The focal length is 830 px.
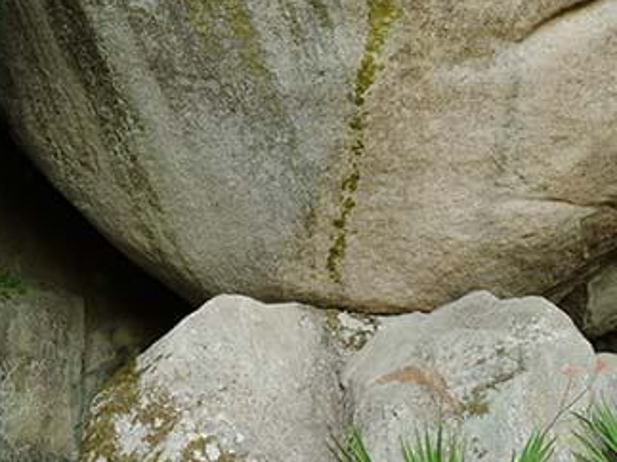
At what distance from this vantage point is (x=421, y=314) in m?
5.18

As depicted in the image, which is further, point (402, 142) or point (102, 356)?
point (102, 356)

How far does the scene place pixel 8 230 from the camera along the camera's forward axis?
623 cm

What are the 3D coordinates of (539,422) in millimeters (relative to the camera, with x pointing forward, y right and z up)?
(4158, 1169, -958)

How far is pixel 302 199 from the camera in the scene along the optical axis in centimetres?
506

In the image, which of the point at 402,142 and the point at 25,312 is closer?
the point at 402,142

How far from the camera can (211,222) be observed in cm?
527

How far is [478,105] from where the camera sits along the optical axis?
4831mm

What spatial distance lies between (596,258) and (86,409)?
3813 millimetres

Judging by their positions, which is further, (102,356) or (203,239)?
(102,356)

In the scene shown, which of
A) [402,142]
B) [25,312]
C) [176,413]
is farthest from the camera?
[25,312]

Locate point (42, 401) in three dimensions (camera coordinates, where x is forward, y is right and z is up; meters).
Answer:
(5.98, -1.84, -1.18)

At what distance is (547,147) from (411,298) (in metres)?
1.26

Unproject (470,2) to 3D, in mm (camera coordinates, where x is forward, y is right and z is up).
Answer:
(4589, 929, 1301)

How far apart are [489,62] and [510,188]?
806mm

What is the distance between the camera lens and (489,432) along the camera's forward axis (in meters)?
4.12

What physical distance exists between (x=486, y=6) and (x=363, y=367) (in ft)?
7.15

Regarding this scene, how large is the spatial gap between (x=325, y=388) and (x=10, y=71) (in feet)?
9.64

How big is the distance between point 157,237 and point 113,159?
1.90 feet

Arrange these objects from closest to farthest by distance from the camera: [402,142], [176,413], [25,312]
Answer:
[176,413] < [402,142] < [25,312]

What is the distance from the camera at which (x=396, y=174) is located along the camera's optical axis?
4.97m

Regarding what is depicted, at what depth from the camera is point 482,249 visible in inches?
203

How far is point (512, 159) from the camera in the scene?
4.98 m
